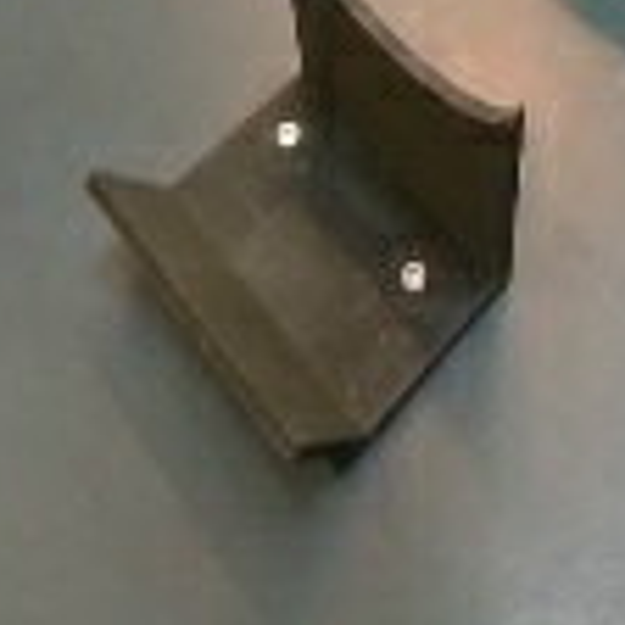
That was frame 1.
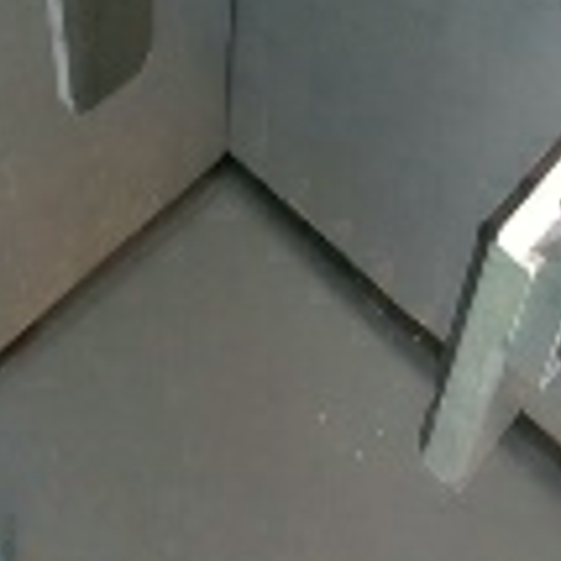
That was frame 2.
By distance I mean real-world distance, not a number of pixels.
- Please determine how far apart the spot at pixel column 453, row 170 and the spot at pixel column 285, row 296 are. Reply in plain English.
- Estimated: 8cm.
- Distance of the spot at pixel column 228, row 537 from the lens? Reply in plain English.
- 31cm, roughly.
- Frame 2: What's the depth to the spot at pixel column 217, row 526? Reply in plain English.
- Somewhere near 31cm.
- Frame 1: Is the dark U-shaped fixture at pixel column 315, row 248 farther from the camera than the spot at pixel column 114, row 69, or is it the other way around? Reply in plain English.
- The spot at pixel column 114, row 69, I'd say.
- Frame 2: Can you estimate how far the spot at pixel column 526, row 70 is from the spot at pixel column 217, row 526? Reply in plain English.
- Close to 19cm.
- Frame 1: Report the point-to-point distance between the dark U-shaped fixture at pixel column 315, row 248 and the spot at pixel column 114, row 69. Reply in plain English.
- 13cm or so.
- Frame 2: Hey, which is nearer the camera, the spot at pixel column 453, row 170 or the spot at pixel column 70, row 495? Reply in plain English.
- The spot at pixel column 70, row 495 is nearer the lens.
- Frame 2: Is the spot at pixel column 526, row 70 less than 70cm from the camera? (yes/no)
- yes
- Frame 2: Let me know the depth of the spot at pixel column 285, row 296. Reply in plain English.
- About 38cm from the camera.
